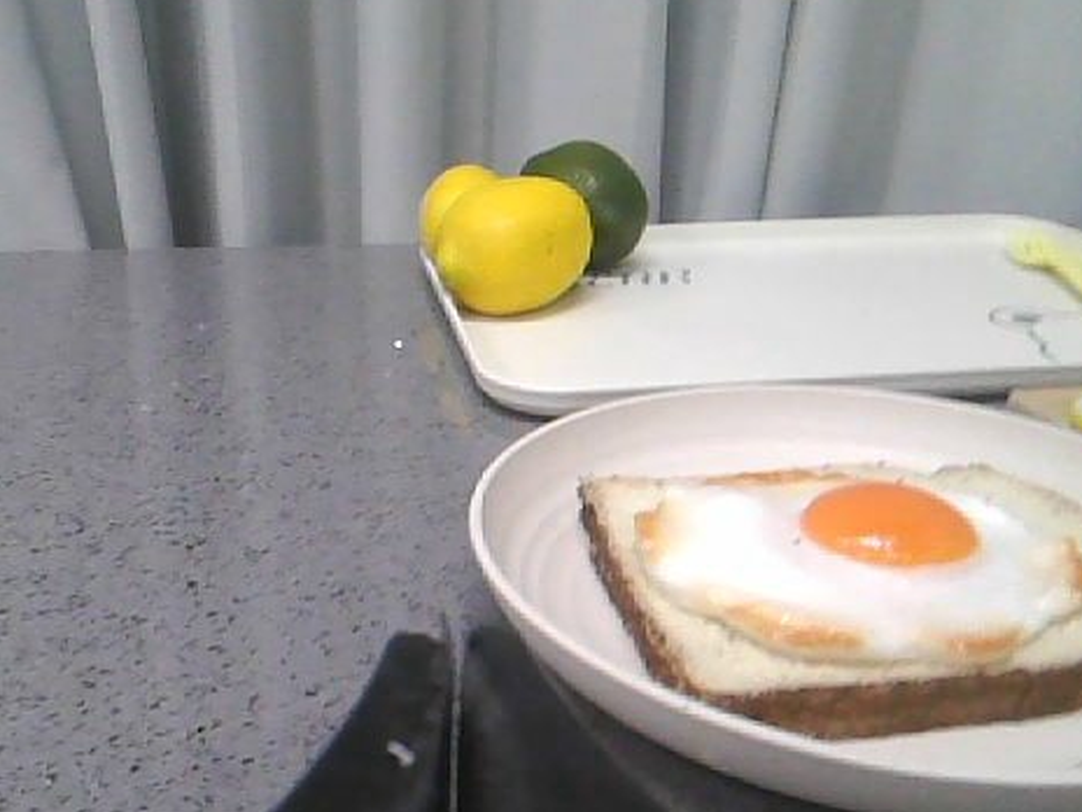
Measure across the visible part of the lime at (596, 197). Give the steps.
Physical size ≈ 6.6 cm
Edges: (560, 146), (631, 247)
Apparent size = √((631 − 560)² + (247 − 146)²) = 123 px
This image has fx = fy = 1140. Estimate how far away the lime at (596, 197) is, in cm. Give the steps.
Depth = focal length × physical size / apparent size = 1140 × 6.6 / 123 = 61.2 cm
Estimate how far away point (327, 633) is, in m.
0.29
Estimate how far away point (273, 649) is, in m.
0.29
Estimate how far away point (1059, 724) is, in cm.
25.3
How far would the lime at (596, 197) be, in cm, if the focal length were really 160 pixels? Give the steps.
Depth = focal length × physical size / apparent size = 160 × 6.6 / 123 = 8.6 cm
